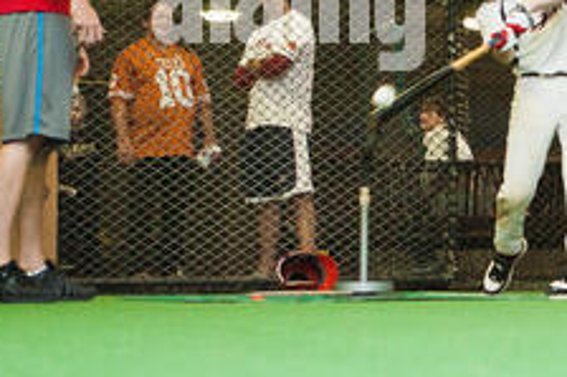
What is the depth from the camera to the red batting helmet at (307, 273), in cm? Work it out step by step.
Edges: (275, 269), (339, 273)
Actual size parallel to the image plane ≈ 26.7 cm
Apparent size = √((339 − 275)² + (273 − 269)²) = 64 px
Focal length ≈ 1310 px
Distance = focal length × actual size / apparent size = 1310 × 26.7 / 64 = 546.5 cm
